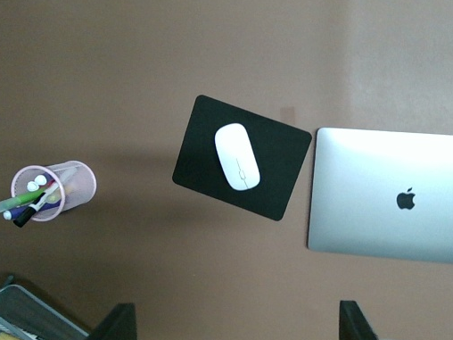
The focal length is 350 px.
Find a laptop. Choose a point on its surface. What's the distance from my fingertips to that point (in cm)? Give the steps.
Where the fingertips would meet: pixel (239, 309), depth ≈ 16.4 cm
Laptop: pixel (398, 194), depth ≈ 56.5 cm
Forward = object depth - fingertip depth = 56.5 - 16.4 = 40.1 cm
Right of the fingertips ≈ 23.4 cm
Down from the fingertips ≈ -3.6 cm
Total distance = √(forward² + right² + down²) = √(40.1² + 23.4² + (-3.6)²) = 46.6 cm
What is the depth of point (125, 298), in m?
0.663
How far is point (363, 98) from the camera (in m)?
0.555
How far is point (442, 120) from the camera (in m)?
0.546
